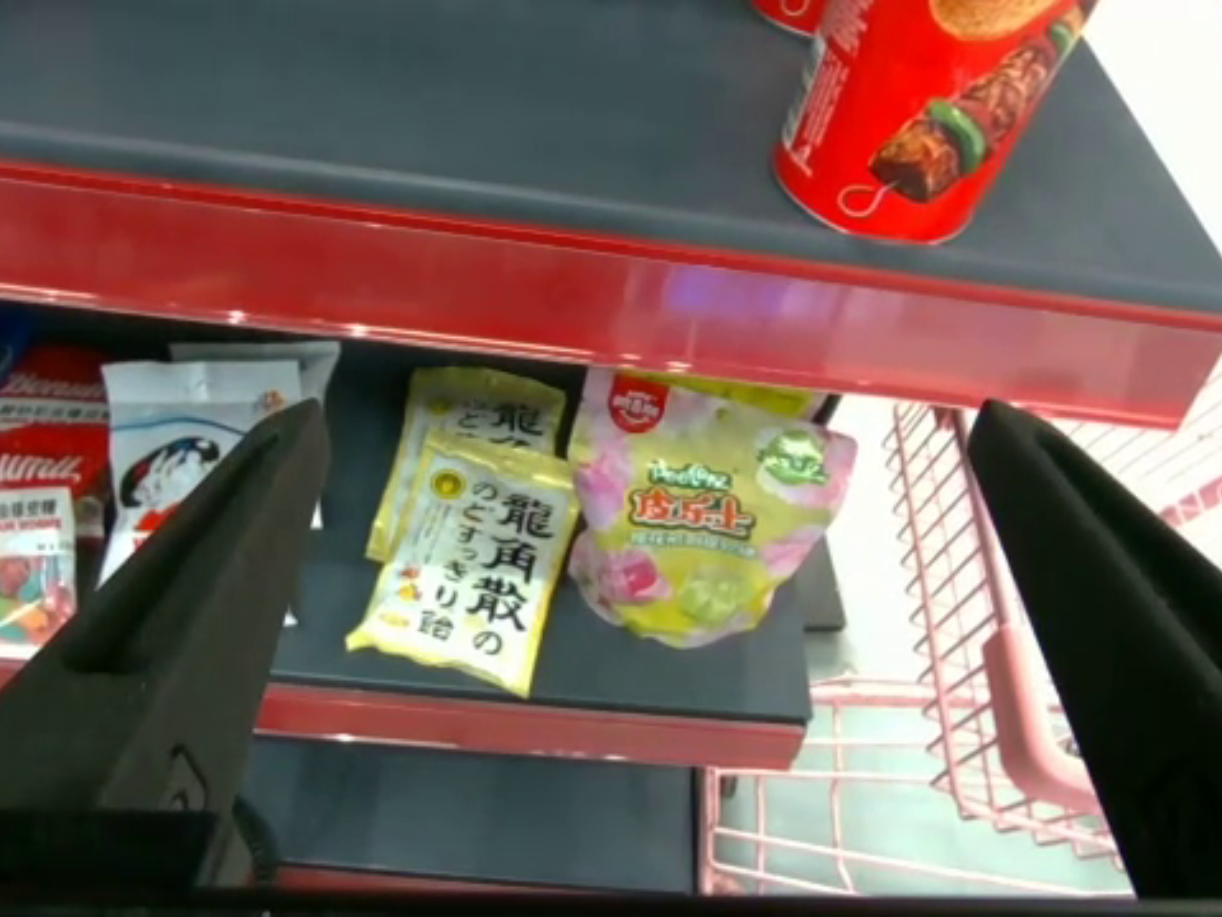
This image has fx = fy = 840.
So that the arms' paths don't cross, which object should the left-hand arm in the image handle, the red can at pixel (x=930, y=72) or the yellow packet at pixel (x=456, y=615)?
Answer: the yellow packet
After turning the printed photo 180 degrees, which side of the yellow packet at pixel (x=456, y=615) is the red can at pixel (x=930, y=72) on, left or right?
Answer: left
